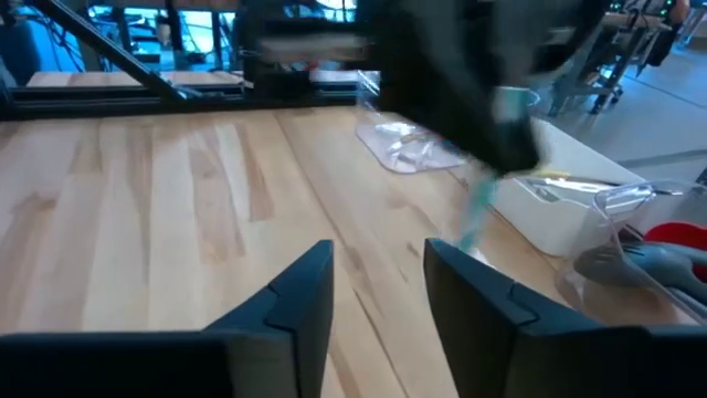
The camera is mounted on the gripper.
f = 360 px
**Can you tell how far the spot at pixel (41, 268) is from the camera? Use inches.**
12.3 inches.

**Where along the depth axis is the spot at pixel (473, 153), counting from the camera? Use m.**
0.152 metres.

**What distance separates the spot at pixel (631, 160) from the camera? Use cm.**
266.3 centimetres.

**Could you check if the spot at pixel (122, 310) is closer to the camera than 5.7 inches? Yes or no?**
No.

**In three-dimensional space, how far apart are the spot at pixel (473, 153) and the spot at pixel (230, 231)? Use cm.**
29.6 centimetres.

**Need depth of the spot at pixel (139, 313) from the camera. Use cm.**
29.2 centimetres.

